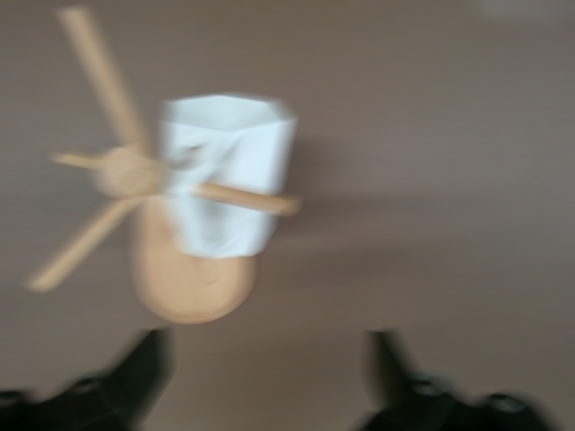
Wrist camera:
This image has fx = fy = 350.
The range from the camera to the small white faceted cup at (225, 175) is twenty-one centimetres.
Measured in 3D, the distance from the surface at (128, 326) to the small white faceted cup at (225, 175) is thirty-four centimetres.
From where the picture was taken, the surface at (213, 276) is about forty-six centimetres away.
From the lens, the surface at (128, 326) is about forty-six centimetres away.
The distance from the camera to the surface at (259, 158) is twenty-two centimetres.
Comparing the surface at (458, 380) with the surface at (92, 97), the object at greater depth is the surface at (458, 380).
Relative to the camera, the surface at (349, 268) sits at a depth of fifty centimetres.
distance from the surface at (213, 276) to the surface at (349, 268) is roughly nineteen centimetres
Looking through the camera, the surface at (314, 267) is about forty-nine centimetres away.
